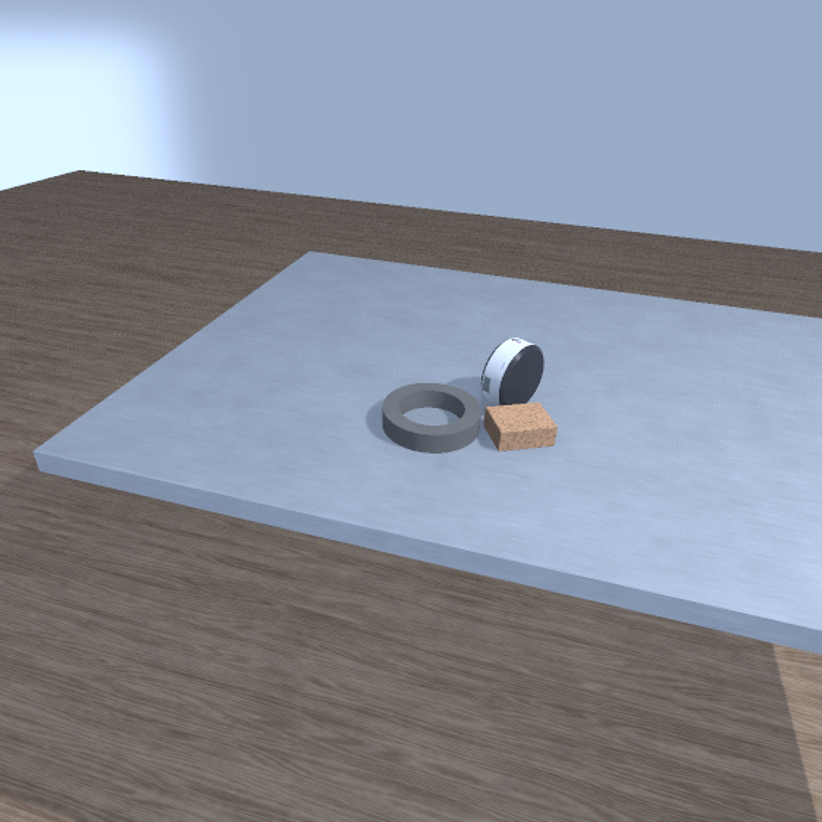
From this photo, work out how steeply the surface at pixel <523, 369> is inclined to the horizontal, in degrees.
90 degrees
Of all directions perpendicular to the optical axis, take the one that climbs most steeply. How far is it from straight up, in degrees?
32 degrees
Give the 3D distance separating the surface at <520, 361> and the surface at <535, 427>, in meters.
0.082 meters
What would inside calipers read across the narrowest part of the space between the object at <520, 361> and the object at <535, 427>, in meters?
0.007 meters
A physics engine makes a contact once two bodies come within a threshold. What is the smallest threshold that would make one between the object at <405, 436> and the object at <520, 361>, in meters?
0.012 meters
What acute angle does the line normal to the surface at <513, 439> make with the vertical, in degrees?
89 degrees
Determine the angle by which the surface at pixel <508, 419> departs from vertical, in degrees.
90 degrees
